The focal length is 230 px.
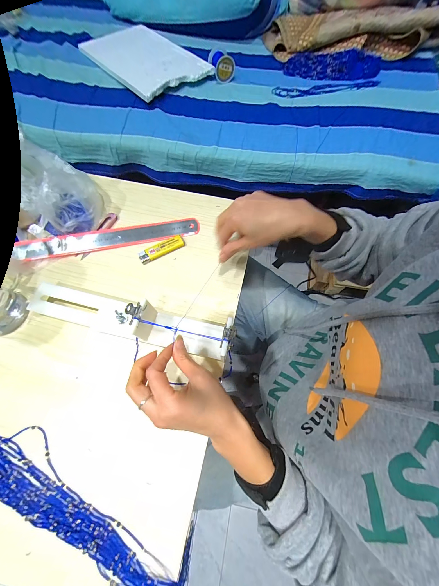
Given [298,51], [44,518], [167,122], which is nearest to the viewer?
[44,518]

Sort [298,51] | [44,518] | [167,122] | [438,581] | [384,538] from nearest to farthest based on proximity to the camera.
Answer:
[438,581] < [384,538] < [44,518] < [167,122] < [298,51]

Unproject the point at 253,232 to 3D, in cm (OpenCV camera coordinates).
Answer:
(4.4, -7.8, 29.0)

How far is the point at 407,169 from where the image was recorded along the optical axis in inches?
20.46

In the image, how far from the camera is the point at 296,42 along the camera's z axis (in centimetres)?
66.6

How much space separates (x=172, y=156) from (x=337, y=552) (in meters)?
0.74

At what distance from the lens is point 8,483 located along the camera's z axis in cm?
27.8

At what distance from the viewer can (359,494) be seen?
0.18m

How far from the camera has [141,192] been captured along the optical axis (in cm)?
45.3

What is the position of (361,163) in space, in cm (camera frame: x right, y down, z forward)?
(32.9, -29.9, 52.1)

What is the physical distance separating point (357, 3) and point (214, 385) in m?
1.13

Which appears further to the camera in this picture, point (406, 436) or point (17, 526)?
point (17, 526)

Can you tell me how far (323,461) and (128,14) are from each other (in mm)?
1222

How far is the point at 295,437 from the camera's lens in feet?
0.85

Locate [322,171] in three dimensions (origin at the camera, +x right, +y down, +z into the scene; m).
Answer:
(0.248, -0.291, 0.542)

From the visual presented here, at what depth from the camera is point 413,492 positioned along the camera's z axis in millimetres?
150

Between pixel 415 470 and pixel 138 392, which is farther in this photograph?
pixel 138 392

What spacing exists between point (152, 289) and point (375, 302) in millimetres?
307

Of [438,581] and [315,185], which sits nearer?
[438,581]

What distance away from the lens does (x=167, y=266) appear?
39.0 cm

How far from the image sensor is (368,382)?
0.21 meters

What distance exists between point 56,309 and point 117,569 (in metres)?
0.32

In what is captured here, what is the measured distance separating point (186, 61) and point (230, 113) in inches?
8.03
